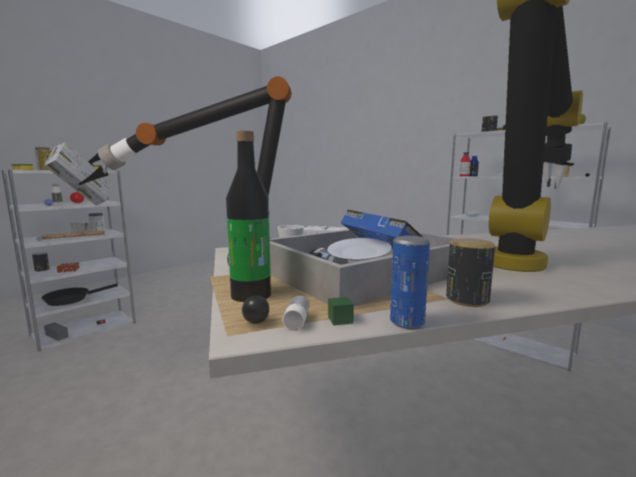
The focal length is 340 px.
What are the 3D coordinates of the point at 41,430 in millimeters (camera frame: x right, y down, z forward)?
(-1095, 761, 1361)

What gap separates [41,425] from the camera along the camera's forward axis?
4.550 ft

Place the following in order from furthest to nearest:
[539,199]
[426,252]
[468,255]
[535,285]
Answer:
1. [539,199]
2. [535,285]
3. [468,255]
4. [426,252]

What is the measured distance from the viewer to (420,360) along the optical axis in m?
1.87

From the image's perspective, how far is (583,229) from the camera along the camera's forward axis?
1.44 m

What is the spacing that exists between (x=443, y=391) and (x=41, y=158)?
2.42 m

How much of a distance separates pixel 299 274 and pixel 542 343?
2.00 metres

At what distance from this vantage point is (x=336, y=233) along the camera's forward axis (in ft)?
3.04

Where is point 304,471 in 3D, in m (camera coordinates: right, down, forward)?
(-0.047, 0.796, 1.172)

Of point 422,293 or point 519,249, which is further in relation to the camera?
point 519,249

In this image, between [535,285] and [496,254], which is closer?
[535,285]

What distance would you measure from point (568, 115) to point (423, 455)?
1.24 meters

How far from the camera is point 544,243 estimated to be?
3.760 ft

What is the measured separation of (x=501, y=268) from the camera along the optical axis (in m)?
0.84

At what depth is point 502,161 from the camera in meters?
2.58

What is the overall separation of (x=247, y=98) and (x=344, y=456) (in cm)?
124.3

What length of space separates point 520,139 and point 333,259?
1.622ft

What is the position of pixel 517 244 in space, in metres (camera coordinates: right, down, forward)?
(0.484, 0.014, 0.834)

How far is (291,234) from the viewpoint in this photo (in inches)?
36.79

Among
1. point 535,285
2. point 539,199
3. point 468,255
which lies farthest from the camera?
point 539,199

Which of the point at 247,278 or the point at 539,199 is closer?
the point at 247,278

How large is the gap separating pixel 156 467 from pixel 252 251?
1065 millimetres

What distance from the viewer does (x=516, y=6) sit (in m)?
0.69
